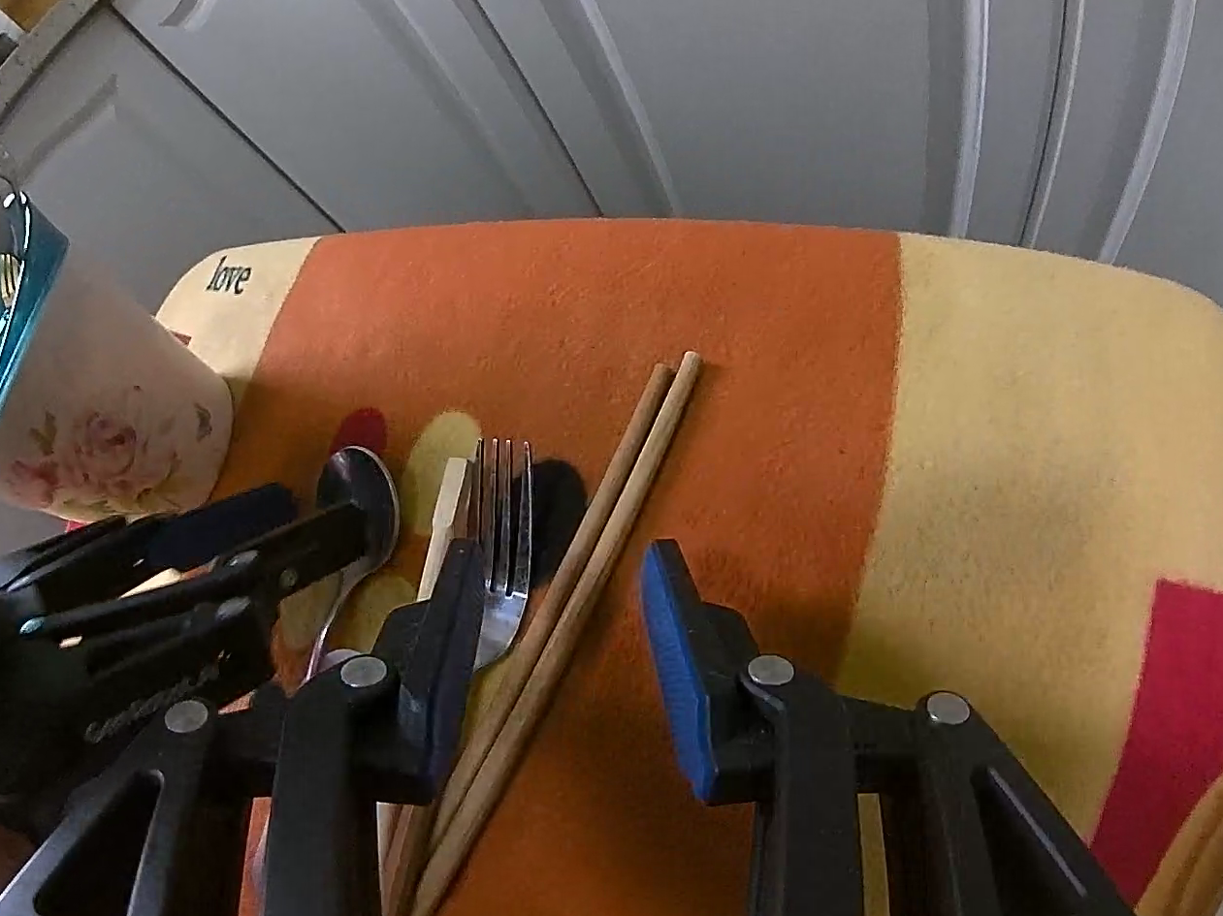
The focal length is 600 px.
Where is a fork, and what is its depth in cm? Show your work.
Pixel: (503, 539)
Endpoints: (500, 440), (500, 656)
Apparent size = 656 - 440 = 216 px
Real size: about 6.1 cm
Distance from the camera = focal length * real size / apparent size = 600 * 6.1 / 216 = 16.9 cm
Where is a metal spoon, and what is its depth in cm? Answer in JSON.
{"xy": [358, 478], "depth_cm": 18.4}
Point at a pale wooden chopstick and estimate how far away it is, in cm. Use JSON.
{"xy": [466, 810], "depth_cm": 13.2}
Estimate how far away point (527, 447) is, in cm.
17.1
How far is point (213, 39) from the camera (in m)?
0.503
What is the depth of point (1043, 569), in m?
0.103
